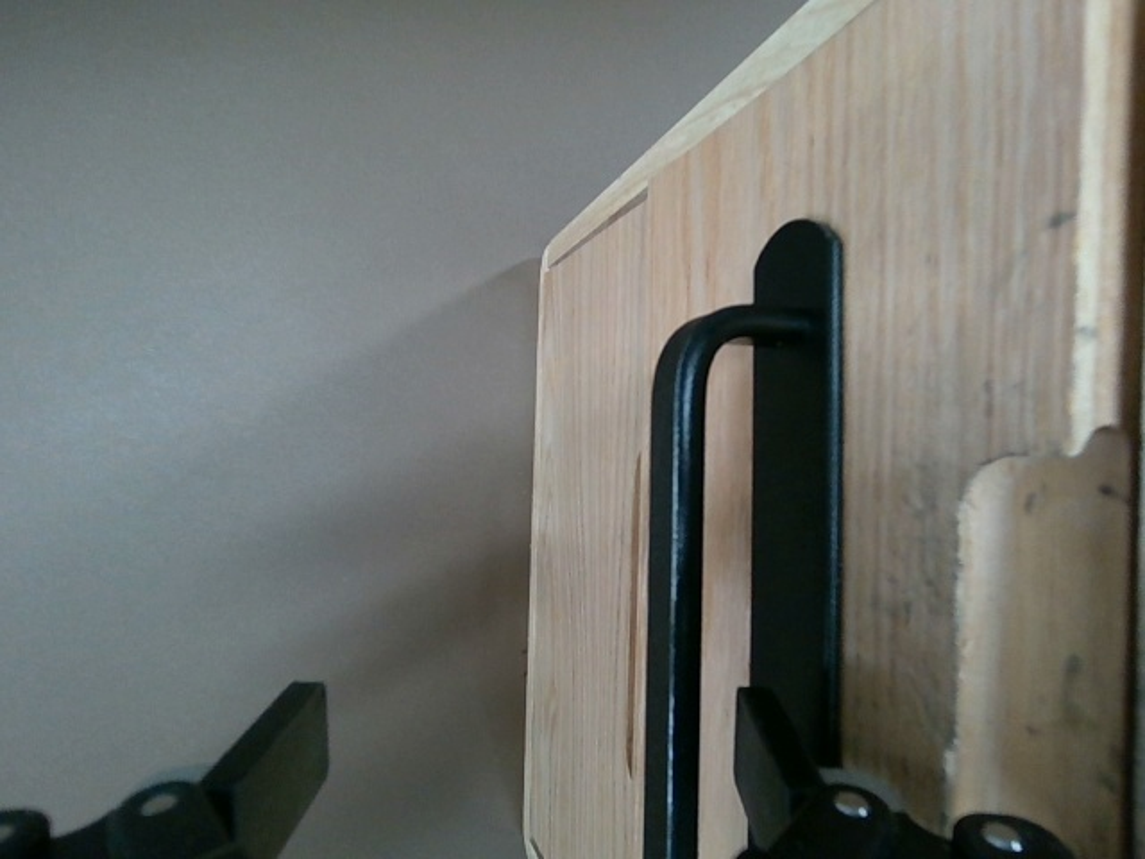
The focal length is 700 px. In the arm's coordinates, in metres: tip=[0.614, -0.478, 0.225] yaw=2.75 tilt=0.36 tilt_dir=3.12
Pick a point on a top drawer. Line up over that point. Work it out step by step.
Top drawer: pixel (591, 466)
Where the gripper would land: (413, 522)
Offset right in the image: about 0.065 m
Offset up in the image: about 0.036 m
Image right, in the arm's axes = (cos(yaw), sin(yaw)) = (cos(2.75), sin(2.75)) = (-0.924, 0.382)
Image up, in the arm's axes = (-sin(yaw), cos(yaw)) = (-0.382, -0.924)
Move = offset right * image right + offset up * image up = 0.065 * (-0.924, 0.382) + 0.036 * (-0.382, -0.924) = (-0.074, -0.008) m
Target = tip + move = (0.614, -0.478) + (-0.074, -0.008) = (0.540, -0.486) m
Length of the move = sqrt((-0.074)^2 + (-0.008)^2) = 0.074 m
Lined up before moving (within 0.02 m)? 0.074 >= 0.02, so no
